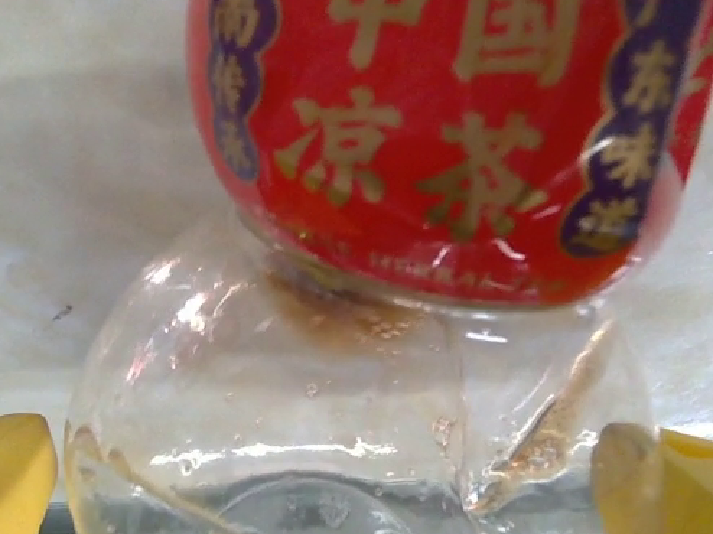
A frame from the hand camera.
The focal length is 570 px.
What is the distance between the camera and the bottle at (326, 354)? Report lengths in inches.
4.7 inches
